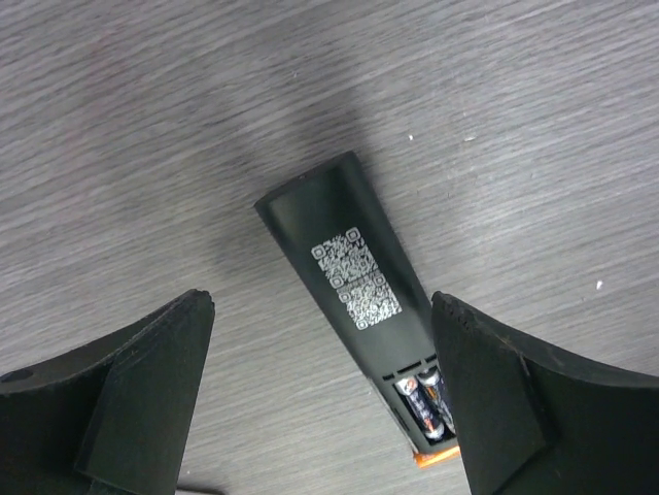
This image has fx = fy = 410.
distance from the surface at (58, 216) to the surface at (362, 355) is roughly 13.0 centimeters
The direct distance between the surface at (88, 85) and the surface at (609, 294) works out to 22.1 centimeters.
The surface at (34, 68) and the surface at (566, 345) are 23.9 centimeters apart.
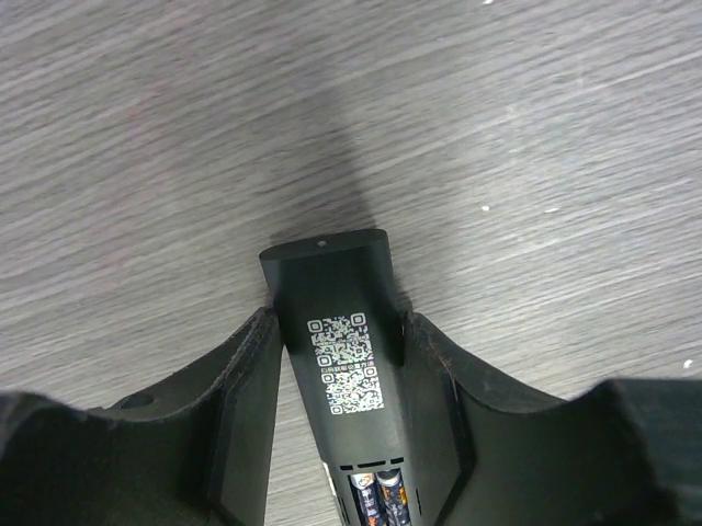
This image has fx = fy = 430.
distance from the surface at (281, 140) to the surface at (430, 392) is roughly 8.1 centimeters
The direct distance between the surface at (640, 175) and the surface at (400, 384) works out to 10.0 centimeters.
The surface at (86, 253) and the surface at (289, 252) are 6.9 centimeters apart.
